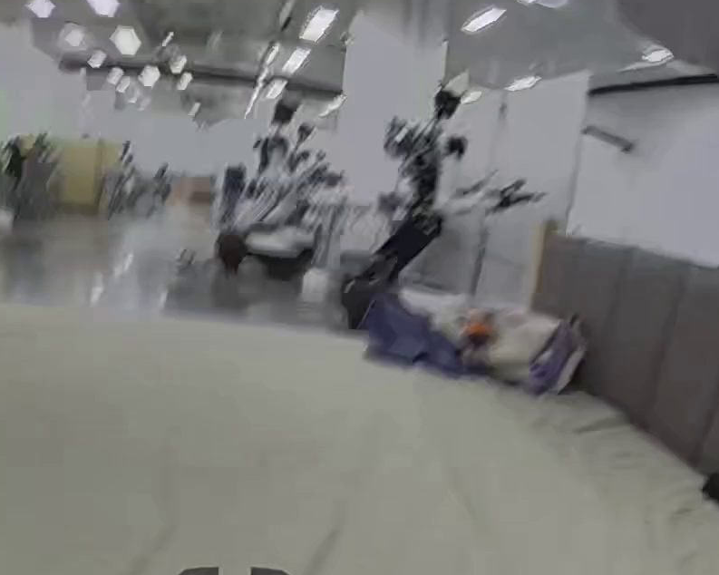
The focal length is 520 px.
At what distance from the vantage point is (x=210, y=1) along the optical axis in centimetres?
722.2

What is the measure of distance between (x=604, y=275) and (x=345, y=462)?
831 millimetres

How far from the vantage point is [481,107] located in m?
4.055

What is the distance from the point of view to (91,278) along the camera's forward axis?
3814 millimetres

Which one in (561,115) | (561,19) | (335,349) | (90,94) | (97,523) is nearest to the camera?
(97,523)

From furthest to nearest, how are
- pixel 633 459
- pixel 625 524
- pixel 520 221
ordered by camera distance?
pixel 520 221 → pixel 633 459 → pixel 625 524

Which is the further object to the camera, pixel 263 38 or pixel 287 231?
pixel 263 38

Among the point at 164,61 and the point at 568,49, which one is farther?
the point at 568,49

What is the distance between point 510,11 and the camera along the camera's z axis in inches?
293.33

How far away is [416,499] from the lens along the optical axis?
0.562 metres

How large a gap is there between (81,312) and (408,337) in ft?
2.504

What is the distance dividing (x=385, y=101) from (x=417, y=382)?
585.8 cm

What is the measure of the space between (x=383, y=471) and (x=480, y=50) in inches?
339.71

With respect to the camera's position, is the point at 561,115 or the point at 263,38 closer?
the point at 561,115

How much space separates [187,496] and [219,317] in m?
2.859

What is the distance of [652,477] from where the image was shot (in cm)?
73.0

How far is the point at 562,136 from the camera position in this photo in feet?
9.844

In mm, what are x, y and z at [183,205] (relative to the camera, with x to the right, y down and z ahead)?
(-2490, -1232, 7101)

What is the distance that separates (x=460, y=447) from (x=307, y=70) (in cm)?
784.6

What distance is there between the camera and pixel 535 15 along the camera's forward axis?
755.0 centimetres

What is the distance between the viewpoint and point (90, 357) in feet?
2.577

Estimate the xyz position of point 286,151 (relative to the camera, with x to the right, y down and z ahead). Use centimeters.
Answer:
(-57.7, -114.5, 420.0)

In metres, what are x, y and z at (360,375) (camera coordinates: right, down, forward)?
(0.004, 0.165, 0.976)
